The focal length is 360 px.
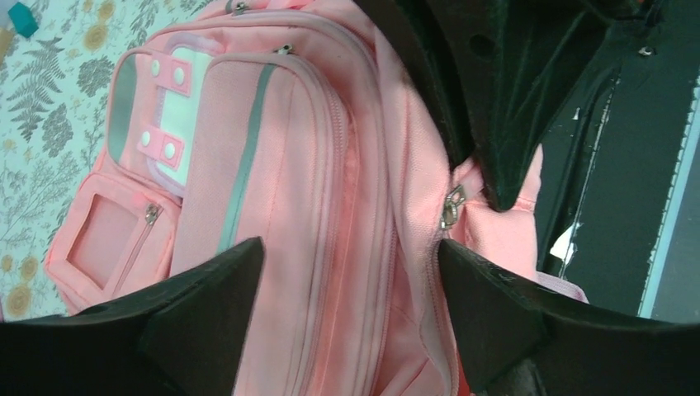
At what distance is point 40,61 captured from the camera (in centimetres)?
50.2

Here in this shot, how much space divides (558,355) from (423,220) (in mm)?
79

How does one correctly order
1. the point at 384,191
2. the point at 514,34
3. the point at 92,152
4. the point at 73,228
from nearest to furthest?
the point at 514,34 < the point at 384,191 < the point at 73,228 < the point at 92,152

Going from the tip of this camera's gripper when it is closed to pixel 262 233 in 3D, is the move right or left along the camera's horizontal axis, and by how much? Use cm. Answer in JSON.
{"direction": "left", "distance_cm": 4.3}

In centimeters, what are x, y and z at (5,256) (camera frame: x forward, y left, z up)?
(45.5, 44.8, -7.0)

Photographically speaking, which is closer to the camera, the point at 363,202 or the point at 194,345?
the point at 194,345

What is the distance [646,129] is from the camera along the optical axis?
0.978 ft

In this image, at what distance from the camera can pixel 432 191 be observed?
13.7cm

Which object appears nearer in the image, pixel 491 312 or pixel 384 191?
pixel 491 312

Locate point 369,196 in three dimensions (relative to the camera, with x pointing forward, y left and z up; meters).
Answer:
(0.161, -0.008, 0.002)

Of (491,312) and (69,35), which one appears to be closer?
(491,312)

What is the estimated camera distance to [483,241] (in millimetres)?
146

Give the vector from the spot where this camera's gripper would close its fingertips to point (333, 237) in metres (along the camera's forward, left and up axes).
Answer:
(0.018, 0.006, 0.002)

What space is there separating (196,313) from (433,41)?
10.7 cm

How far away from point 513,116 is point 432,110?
0.096ft

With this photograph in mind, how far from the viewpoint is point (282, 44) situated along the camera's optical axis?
0.199m

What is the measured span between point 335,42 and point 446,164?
0.085 meters

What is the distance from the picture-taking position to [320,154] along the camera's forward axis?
0.529 feet

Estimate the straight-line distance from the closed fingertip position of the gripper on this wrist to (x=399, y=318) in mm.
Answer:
46

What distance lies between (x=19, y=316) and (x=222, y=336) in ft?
1.645

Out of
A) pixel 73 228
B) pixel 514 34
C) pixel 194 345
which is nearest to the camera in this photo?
pixel 194 345

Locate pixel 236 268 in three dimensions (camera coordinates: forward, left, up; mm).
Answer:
(116, 38, -22)

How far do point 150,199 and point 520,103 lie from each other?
0.894 ft

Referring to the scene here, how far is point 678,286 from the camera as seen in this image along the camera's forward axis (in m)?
0.275

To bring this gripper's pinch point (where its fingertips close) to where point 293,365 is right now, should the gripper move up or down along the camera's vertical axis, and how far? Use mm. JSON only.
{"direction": "down", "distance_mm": 62}

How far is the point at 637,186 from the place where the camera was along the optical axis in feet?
0.961

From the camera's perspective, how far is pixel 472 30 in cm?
9.7
